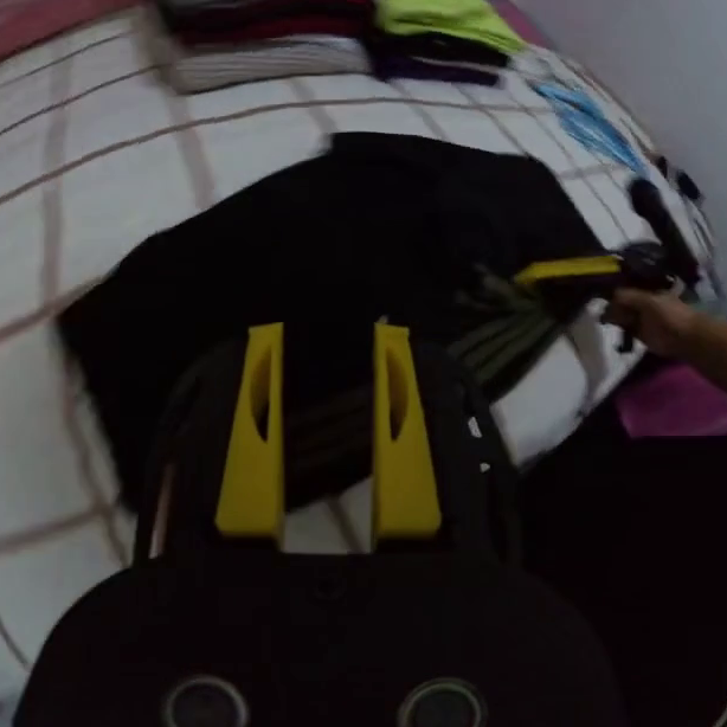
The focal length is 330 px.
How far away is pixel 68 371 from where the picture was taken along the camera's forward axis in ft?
0.739

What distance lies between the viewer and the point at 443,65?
1.592 feet

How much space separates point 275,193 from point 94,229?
0.678ft

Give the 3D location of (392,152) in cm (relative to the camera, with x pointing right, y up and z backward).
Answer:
(4.2, 25.2, -35.2)

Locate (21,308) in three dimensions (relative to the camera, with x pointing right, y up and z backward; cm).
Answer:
(-34.1, 4.8, -21.6)

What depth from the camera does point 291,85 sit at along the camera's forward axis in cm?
40.0

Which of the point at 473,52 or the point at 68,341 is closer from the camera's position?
the point at 68,341

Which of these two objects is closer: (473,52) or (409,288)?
(409,288)

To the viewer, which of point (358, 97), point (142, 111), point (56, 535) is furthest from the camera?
point (358, 97)

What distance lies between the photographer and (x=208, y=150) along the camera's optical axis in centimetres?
32.8

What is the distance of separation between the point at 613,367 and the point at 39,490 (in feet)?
2.455

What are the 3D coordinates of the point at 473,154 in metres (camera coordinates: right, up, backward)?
(0.169, 0.297, -0.414)

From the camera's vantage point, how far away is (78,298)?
0.232 meters

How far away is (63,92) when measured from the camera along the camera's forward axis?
28.0cm

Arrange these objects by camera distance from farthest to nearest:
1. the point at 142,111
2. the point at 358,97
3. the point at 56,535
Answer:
the point at 358,97
the point at 142,111
the point at 56,535

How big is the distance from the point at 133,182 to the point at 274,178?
6.84 inches

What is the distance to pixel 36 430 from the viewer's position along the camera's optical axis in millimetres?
203

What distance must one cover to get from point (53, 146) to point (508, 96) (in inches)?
36.85

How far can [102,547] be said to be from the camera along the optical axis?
20.4 centimetres

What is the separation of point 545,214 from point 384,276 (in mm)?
311

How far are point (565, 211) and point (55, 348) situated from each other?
2.307 feet

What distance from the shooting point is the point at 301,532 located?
26.0cm

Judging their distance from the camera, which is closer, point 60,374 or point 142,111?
point 60,374
